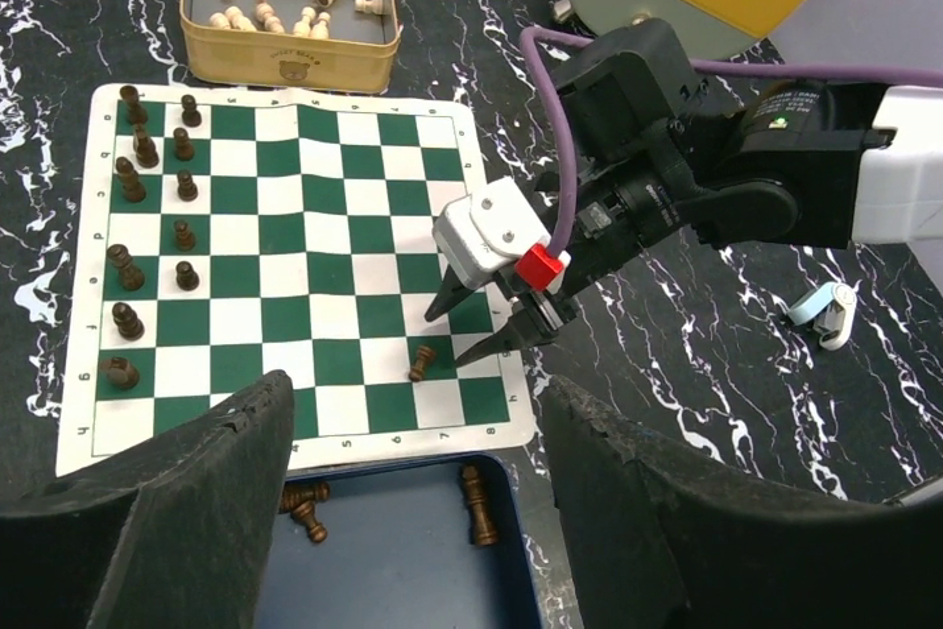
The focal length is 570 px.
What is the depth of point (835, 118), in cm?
26.0
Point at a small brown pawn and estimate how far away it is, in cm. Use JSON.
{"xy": [305, 510], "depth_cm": 37.5}
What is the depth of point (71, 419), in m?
0.38
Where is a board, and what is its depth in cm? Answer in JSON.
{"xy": [331, 173], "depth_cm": 49.4}
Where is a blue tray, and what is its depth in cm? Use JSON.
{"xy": [398, 572], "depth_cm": 38.7}
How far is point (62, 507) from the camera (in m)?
0.06
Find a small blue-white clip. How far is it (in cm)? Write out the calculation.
Position in the image: (824, 306)
Endpoints: (808, 293), (851, 330)
Apparent span = √((851 - 808)² + (330 - 293)²) = 57 px
Actual span ≈ 5.1 cm
Depth = focal length · actual span / apparent span = 570 · 5.1 / 57 = 51.0 cm
